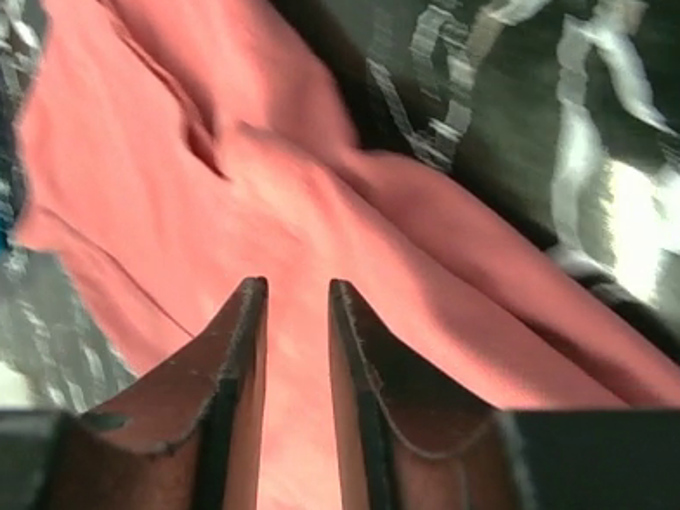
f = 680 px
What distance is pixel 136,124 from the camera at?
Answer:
Approx. 30.4 centimetres
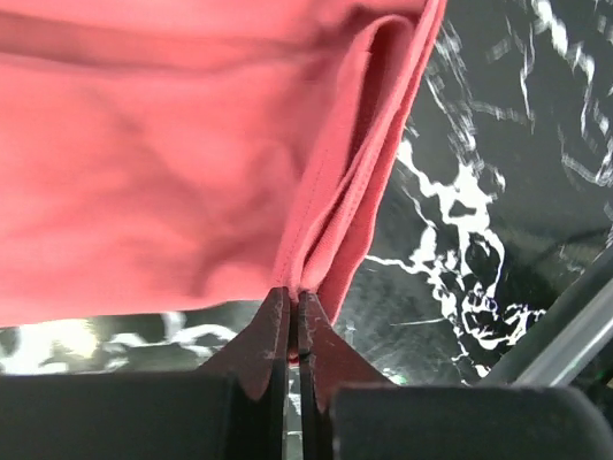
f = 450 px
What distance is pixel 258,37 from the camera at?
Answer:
Approx. 17.0 centimetres
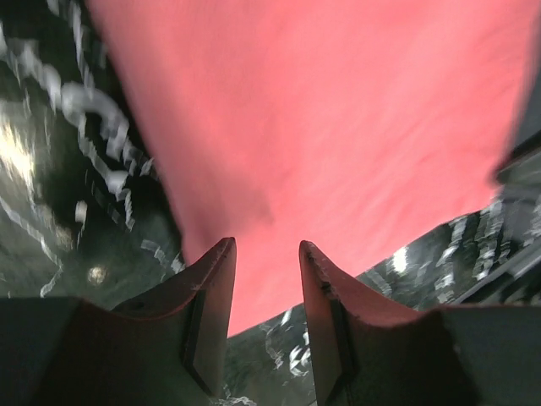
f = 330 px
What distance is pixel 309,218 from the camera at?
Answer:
Approx. 19.0 centimetres
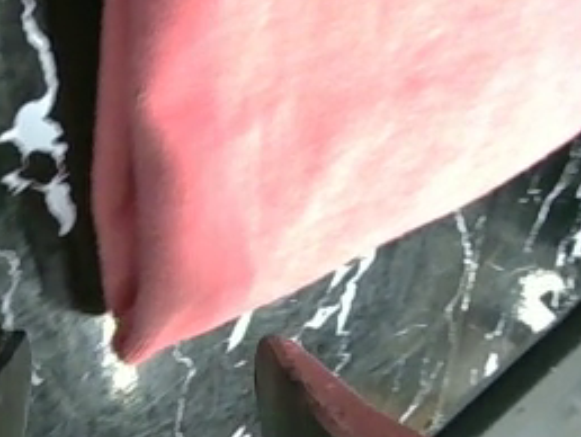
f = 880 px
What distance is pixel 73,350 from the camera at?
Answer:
Approx. 15.9 centimetres
